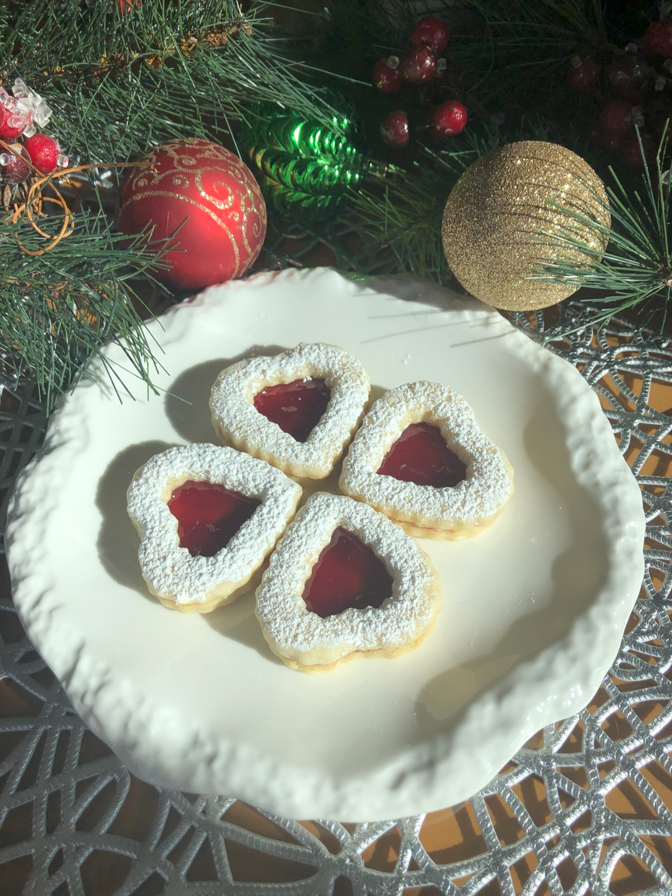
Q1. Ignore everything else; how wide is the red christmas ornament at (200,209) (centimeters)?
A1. 6.1 centimeters.

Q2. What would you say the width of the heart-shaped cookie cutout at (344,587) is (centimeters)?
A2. 6.1 centimeters.

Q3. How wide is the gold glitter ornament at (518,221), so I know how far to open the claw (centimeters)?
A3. 6.3 centimeters.

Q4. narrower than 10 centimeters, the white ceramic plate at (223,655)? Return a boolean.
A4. False

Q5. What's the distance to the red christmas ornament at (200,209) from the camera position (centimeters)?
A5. 35.9 centimeters.

